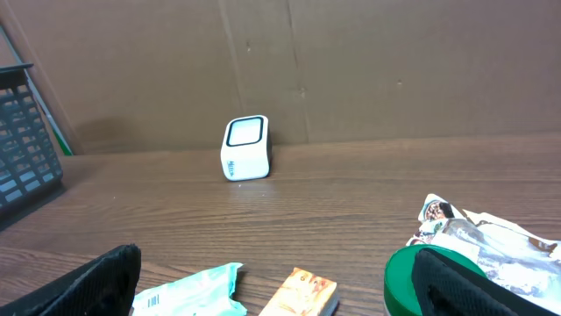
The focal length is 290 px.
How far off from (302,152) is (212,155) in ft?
0.745

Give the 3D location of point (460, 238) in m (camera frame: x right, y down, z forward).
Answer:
(0.185, 0.083, 0.286)

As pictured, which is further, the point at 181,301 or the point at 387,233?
the point at 387,233

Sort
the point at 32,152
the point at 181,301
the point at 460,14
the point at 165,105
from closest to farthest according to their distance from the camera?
the point at 181,301
the point at 460,14
the point at 32,152
the point at 165,105

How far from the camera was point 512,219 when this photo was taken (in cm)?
33.4

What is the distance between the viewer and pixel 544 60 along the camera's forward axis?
17.98 inches

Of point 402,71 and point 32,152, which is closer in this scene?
point 402,71

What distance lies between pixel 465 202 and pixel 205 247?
357mm

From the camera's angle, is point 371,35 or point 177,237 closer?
point 177,237

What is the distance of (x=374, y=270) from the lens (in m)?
0.307

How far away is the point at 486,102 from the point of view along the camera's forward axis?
0.508 meters

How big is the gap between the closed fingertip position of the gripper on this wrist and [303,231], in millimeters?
300

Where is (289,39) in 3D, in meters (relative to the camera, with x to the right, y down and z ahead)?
(0.023, -0.234, 0.568)

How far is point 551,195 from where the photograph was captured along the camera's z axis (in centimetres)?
35.8

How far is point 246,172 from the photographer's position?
540mm

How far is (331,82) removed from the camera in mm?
579

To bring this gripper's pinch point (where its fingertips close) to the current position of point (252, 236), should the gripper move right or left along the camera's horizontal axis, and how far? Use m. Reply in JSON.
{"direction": "left", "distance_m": 0.036}

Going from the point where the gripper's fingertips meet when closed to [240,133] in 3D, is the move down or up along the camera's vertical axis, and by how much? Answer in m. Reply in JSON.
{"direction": "up", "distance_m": 0.081}

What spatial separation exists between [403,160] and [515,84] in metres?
0.227

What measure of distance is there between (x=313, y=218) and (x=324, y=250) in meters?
0.066

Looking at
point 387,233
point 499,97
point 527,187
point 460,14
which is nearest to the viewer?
point 387,233

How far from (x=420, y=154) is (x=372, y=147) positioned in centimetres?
8.9

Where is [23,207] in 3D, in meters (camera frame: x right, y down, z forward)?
(-0.522, 0.104, 0.577)

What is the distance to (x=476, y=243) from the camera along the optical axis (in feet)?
0.911

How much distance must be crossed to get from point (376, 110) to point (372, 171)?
0.500 feet

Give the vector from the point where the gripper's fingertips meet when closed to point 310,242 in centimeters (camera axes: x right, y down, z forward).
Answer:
(4.2, 7.5, 26.9)

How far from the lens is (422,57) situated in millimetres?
508
